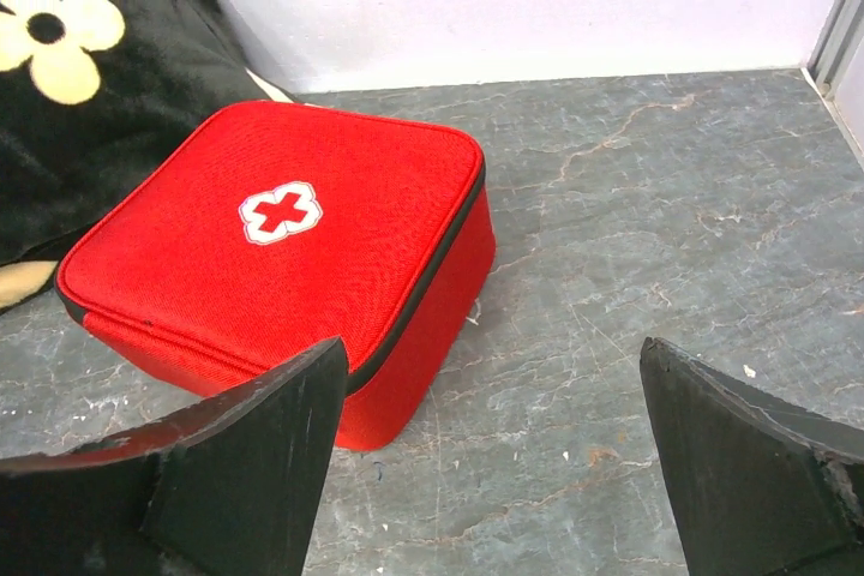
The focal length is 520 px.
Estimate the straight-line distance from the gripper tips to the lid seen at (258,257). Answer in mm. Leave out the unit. 251
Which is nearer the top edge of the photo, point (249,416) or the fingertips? the fingertips
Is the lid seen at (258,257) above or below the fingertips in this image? above
